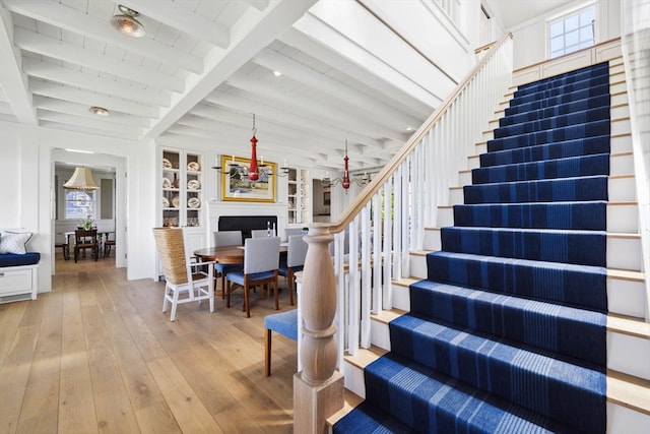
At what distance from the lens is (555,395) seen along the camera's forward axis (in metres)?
1.09

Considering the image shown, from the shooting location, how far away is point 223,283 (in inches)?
152

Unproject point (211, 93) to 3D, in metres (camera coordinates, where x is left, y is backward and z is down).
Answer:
(1.39, -3.60, -1.52)

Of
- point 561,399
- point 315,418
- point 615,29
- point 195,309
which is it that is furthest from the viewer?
point 615,29

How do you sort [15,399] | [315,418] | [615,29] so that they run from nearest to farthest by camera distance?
1. [315,418]
2. [15,399]
3. [615,29]

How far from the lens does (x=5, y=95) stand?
322 cm

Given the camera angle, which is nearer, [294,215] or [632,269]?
[632,269]

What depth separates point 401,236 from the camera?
1924 mm

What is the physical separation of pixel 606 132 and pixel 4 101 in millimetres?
6359

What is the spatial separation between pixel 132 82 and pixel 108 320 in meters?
2.61

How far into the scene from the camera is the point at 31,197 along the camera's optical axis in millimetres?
4324

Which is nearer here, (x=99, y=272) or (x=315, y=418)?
(x=315, y=418)

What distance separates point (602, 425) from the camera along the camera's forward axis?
100 cm

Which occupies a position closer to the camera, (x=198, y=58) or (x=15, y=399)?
(x=15, y=399)

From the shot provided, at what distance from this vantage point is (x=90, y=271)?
582cm

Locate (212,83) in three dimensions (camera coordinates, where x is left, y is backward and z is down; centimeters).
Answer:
(115, -301, -137)

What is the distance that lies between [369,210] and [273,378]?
137 cm

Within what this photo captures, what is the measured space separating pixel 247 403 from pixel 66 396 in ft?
3.76

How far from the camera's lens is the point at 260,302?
12.5 ft

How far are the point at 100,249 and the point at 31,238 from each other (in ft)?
13.5

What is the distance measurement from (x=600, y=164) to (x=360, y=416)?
2.10 m

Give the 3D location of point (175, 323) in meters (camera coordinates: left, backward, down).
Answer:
(1.55, -3.04, 1.11)

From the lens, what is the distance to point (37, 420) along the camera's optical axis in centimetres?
162
